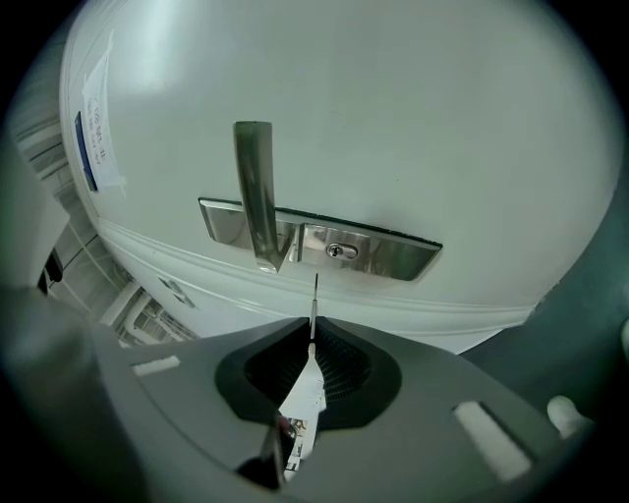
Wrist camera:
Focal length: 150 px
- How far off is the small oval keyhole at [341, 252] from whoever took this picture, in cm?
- 17.8 centimetres.
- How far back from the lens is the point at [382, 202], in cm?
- 14.2 centimetres.
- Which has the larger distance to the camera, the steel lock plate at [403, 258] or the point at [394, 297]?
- The point at [394, 297].
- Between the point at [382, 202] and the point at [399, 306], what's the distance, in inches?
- 7.7 inches.
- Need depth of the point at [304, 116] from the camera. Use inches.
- 4.3 inches.
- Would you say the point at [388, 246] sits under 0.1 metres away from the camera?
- Nope.
